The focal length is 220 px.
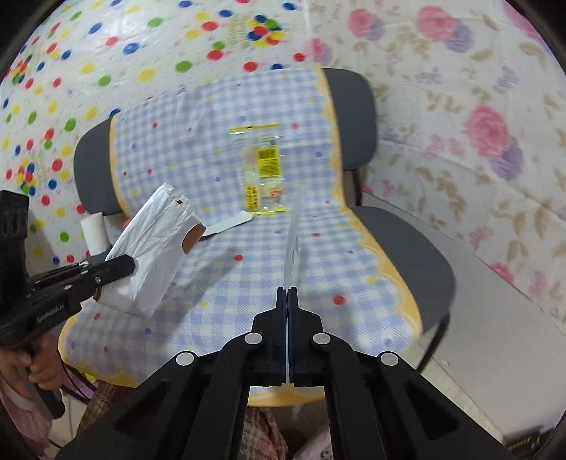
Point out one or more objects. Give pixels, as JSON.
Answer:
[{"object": "white roll", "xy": [94, 233]}, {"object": "clear dried-mango wrapper", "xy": [293, 241]}]

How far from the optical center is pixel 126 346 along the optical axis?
21.3 cm

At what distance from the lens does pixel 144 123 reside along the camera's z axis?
396mm

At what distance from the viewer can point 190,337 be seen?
0.24 metres

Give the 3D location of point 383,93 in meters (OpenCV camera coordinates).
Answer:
(0.268, -0.401, 0.448)

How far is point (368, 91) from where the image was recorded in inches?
16.27

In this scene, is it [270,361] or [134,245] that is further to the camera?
[134,245]

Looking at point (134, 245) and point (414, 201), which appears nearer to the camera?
point (134, 245)

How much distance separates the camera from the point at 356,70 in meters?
0.49

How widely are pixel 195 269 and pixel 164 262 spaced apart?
0.514ft

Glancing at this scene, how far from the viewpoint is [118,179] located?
1.412ft

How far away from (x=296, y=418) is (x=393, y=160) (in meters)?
0.78

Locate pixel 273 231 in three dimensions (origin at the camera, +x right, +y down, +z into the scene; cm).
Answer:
(-2.2, -1.9, 43.1)

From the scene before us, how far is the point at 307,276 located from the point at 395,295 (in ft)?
0.41

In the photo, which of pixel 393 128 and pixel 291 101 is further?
pixel 393 128

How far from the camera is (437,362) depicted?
51.6cm

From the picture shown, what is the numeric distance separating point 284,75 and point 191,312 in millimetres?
525

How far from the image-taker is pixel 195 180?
468mm
